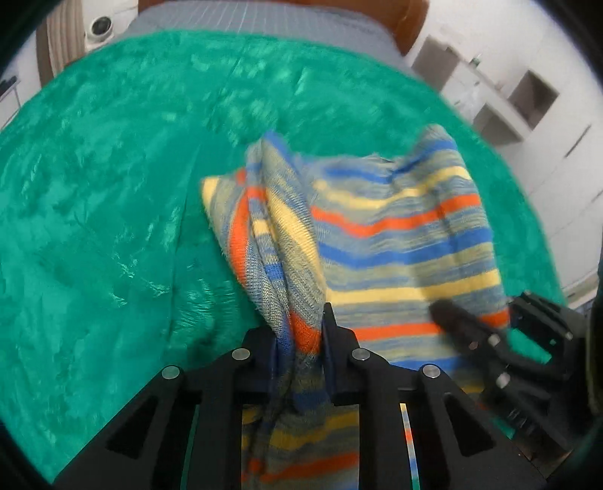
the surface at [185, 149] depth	16.9 cm
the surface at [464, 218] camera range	12.6 cm
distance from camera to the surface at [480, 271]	11.5 cm
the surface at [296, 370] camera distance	9.4 cm
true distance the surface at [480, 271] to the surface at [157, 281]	19.9 cm
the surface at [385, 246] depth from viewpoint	14.8 cm
